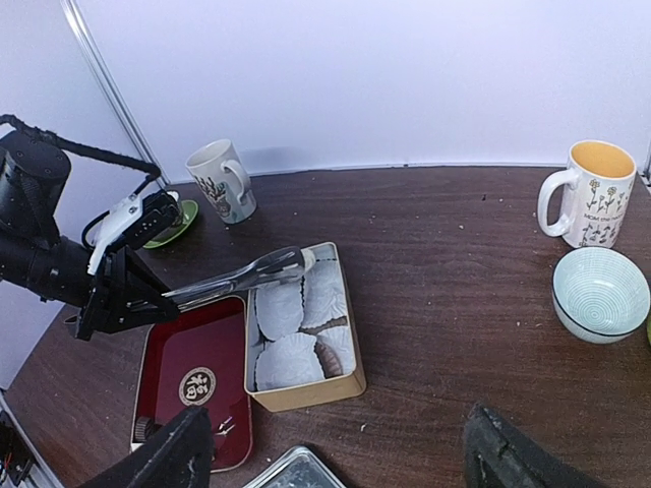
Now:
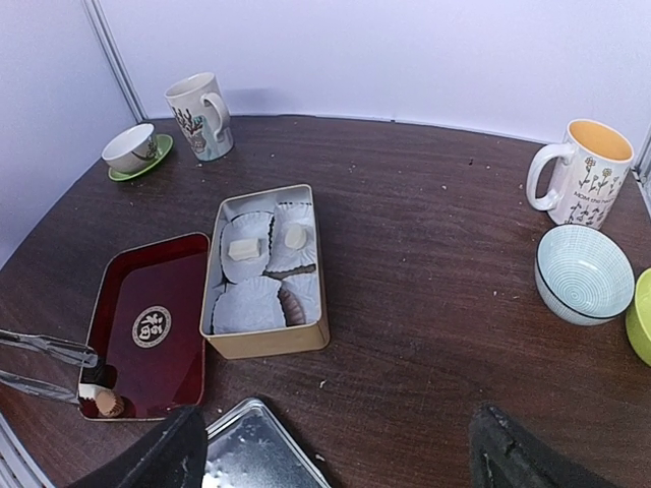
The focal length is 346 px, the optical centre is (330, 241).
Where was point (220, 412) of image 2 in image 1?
[269, 461]
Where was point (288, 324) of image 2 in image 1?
[327, 376]
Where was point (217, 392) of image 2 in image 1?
[264, 443]
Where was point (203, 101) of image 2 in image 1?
[223, 168]
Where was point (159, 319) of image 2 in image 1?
[203, 379]
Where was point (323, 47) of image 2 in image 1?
[331, 102]
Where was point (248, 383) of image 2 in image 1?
[294, 433]
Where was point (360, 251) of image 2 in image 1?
[388, 299]
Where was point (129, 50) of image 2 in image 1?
[145, 119]
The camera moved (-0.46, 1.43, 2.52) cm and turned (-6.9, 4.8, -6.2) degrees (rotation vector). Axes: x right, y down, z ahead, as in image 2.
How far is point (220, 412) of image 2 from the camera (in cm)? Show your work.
Match in image 1: (269, 461)
Lens distortion: too large to triangulate
Estimated depth ≈ 28.7 cm
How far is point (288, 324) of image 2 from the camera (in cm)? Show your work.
Match in image 1: (327, 376)
Lens distortion: too large to triangulate
Estimated depth ≈ 33.5 cm
